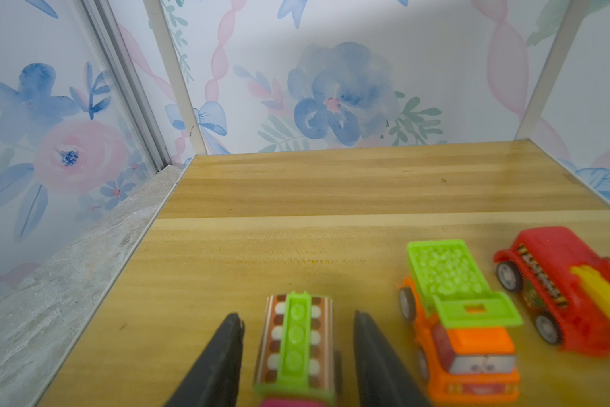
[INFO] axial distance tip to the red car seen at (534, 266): 2.3 centimeters.
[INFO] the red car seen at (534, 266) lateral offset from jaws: Right by 10.2 centimeters.
